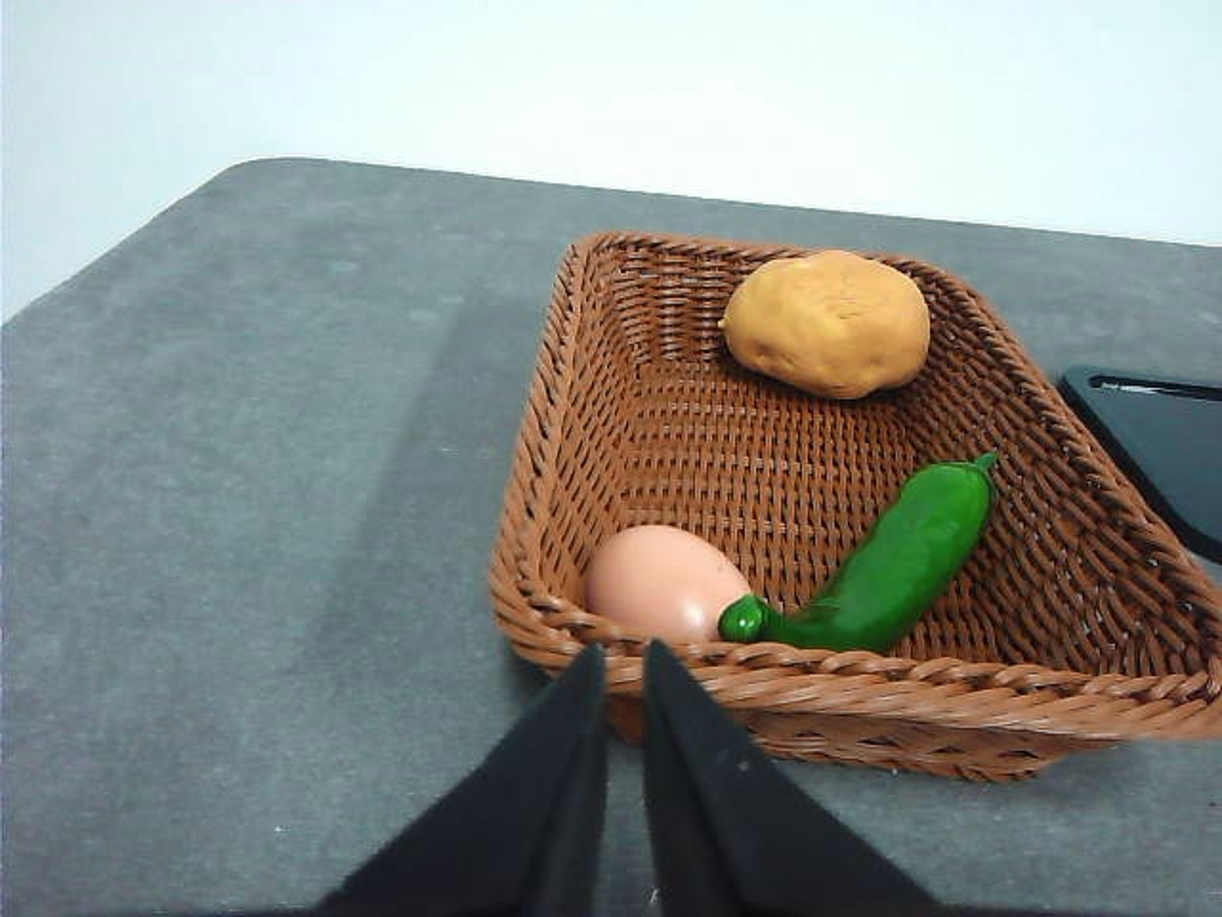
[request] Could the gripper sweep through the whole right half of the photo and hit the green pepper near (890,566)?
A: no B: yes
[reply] B
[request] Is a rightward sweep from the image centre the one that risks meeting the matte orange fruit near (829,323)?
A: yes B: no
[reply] A
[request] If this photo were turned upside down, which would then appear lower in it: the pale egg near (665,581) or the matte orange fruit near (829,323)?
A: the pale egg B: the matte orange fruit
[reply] B
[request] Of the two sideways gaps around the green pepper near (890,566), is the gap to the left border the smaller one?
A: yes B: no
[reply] B
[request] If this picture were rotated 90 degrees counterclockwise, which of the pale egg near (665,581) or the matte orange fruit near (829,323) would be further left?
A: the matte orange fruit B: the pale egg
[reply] A
